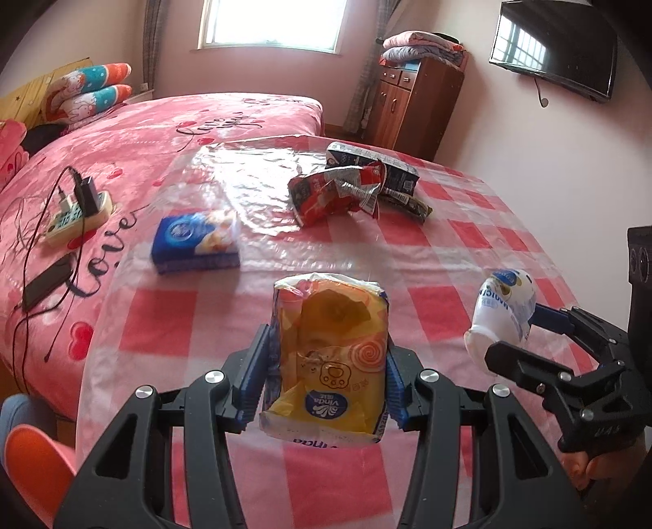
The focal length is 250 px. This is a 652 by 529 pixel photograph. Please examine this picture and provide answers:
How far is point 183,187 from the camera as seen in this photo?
10.45 inches

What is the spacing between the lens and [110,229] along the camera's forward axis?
1.064 ft

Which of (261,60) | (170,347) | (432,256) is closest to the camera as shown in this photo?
(170,347)

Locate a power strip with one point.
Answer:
(78,214)

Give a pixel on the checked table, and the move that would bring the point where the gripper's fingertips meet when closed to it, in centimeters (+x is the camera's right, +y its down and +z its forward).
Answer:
(469,252), offset (17.7, -5.0, 13.2)

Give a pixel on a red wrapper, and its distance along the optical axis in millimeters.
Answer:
[334, 191], 250 millimeters

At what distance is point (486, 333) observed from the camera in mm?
113

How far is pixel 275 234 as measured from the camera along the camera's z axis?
0.749ft

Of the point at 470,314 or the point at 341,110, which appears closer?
the point at 470,314

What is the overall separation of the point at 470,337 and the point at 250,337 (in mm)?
136

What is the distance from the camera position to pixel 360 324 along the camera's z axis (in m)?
0.097

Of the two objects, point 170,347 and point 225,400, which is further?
point 170,347

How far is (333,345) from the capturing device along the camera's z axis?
0.095 m

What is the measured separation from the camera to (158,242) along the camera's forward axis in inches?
6.49

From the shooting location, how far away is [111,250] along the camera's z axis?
0.292 metres

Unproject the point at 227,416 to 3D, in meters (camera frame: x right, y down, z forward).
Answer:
(-0.029, 0.045, 0.061)

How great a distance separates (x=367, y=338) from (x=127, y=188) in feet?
1.945

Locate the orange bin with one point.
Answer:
(33, 460)

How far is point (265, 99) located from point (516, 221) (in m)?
1.341

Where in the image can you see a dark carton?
[401,176]

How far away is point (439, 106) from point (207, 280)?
1.652 m

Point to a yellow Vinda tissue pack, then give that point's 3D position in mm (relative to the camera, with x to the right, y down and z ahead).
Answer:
[328,358], at (3, 36, 93)

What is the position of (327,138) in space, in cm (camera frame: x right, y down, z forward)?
(0.9, -22.5, 40.2)
